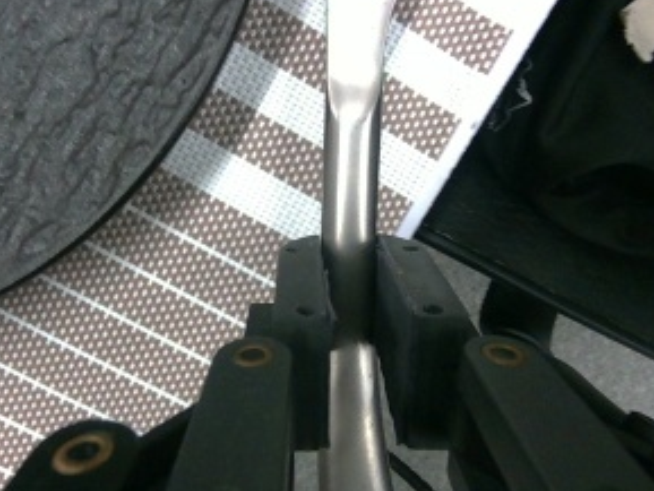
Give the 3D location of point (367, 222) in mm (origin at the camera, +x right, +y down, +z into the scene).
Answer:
(8, -4, 96)

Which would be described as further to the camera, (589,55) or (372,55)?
(589,55)

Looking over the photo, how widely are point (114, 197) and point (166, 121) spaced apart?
0.02 meters

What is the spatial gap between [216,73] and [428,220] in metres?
0.22

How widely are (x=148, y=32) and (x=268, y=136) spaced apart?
36 mm

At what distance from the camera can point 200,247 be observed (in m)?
0.12

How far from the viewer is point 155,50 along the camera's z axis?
92 millimetres

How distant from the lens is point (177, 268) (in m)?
0.12

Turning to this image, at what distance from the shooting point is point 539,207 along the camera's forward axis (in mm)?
294

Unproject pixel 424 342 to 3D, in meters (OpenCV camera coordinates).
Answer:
(0.015, 0.015, 0.075)

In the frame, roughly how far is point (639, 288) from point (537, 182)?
0.11m

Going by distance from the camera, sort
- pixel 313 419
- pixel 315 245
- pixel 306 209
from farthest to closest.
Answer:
pixel 306 209
pixel 315 245
pixel 313 419

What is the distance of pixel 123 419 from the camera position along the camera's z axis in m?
0.12

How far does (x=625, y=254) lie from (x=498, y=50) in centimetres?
23.6

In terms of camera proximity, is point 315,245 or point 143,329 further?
point 143,329

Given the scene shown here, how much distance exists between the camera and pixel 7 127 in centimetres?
9.6

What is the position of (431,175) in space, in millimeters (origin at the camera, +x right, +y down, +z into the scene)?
(26, -17, 123)

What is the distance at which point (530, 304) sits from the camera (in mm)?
390

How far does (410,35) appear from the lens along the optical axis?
0.12 m

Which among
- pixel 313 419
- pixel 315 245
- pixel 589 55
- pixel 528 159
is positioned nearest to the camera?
pixel 313 419

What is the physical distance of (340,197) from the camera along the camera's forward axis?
9.5 centimetres

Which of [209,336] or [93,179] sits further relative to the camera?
[209,336]
